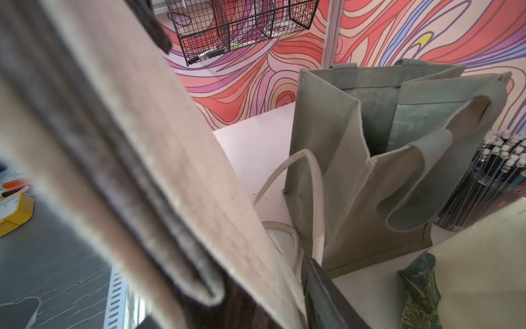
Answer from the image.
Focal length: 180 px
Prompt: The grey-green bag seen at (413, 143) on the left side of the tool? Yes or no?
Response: no

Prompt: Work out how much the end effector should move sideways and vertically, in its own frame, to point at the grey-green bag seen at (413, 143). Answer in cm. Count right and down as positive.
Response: 14, -3

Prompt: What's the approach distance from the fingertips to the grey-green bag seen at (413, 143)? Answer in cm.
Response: 9

